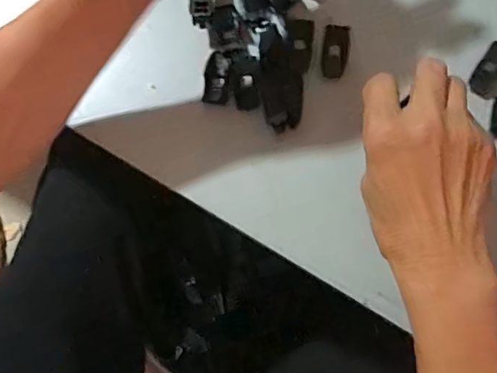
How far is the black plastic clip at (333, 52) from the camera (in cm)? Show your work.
Opposite edges: (338, 25), (332, 80)
Physical size: about 4.1 cm
Size in the image = sqrt((338 - 332)^2 + (80 - 25)^2) = 55 px
Focal length: about 510 px
Distance from the camera = focal length * physical size / size in the image = 510 * 4.1 / 55 = 38.0 cm
